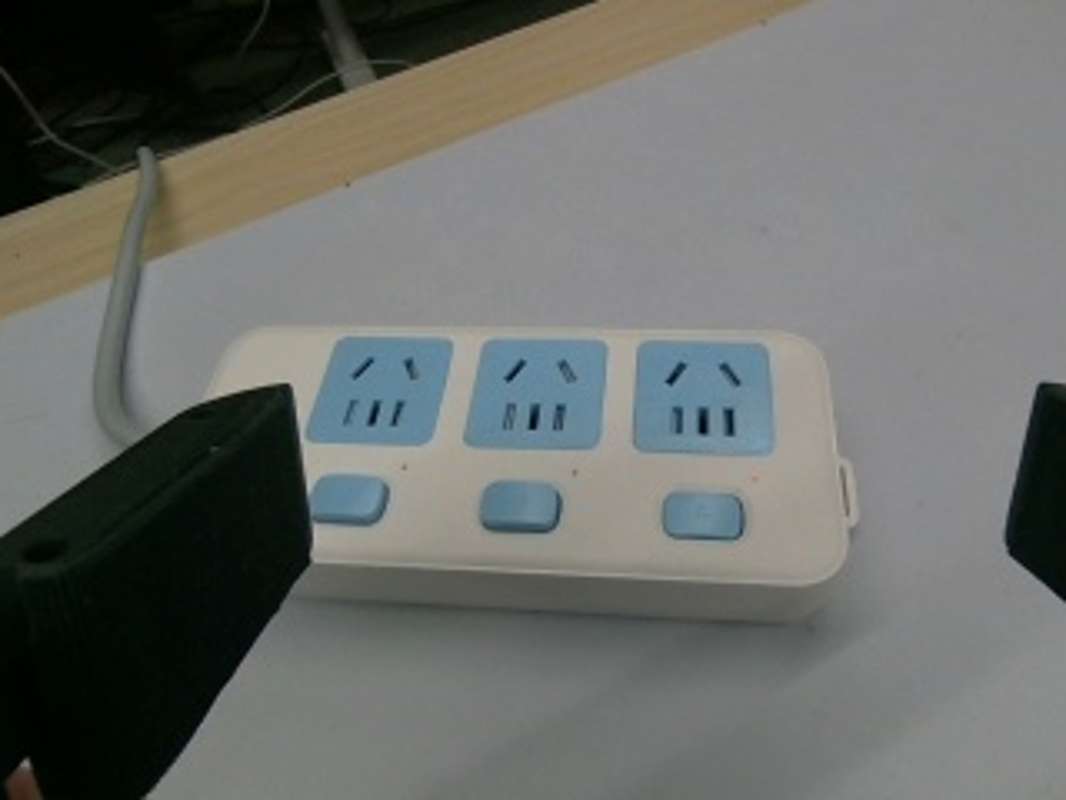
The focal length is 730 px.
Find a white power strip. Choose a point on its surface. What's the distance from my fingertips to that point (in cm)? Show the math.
Where the fingertips would meet: pixel (668, 448), depth ≈ 11.4 cm
White power strip: pixel (567, 455), depth ≈ 17.5 cm
Ahead = object depth - fingertip depth = 17.5 - 11.4 = 6.1 cm
Right of the fingertips ≈ -1.9 cm
Down from the fingertips ≈ 0.6 cm
Distance = √(ahead² + right² + down²) = √(6.1² + (-1.9)² + 0.6²) = 6.4 cm
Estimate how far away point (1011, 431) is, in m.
0.202
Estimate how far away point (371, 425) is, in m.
0.186
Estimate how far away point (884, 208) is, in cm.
25.5
